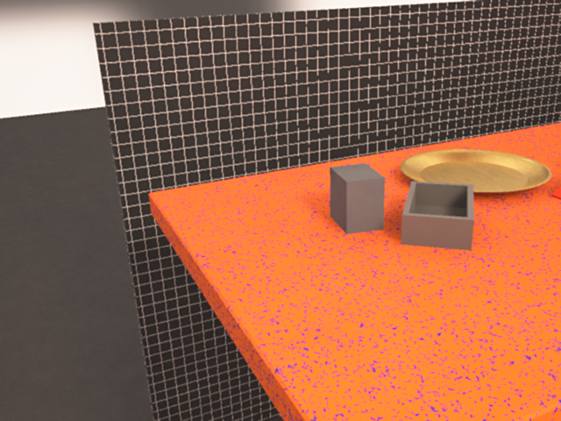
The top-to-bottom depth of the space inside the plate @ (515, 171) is 1 centimetre.
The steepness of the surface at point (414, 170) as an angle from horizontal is 21 deg.
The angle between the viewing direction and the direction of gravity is 69 deg.
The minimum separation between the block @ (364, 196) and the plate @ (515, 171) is 9 centimetres.
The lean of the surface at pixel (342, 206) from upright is 0 deg.
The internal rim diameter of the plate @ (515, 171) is 17 centimetres.
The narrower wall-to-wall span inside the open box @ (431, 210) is 5 centimetres.
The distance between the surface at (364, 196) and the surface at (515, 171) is 27 centimetres.
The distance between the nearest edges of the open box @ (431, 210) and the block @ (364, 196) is 2 centimetres.
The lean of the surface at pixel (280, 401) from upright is 0 deg.
